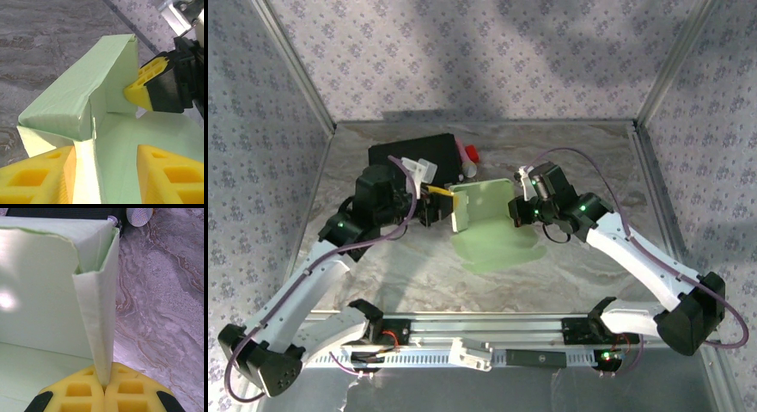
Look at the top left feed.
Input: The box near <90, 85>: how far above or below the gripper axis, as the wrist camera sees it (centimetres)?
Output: 1.9 cm up
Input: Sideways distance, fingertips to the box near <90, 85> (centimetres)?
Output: 0.9 cm to the left
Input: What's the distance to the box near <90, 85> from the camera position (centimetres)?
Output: 11.6 cm
